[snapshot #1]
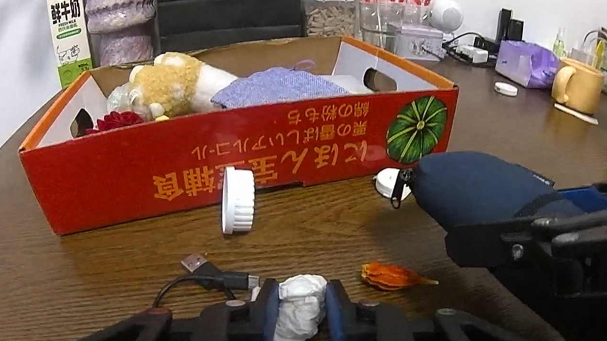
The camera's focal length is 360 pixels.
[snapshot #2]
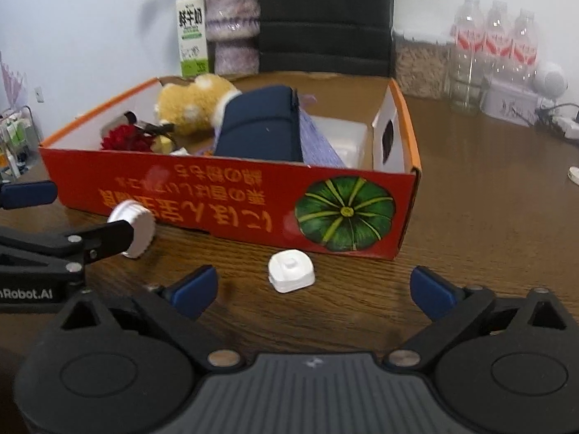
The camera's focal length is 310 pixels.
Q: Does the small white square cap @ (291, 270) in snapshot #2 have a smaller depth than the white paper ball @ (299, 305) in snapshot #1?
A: No.
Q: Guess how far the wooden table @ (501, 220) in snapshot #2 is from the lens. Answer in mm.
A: 241
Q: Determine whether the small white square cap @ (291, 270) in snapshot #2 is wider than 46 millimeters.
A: No.
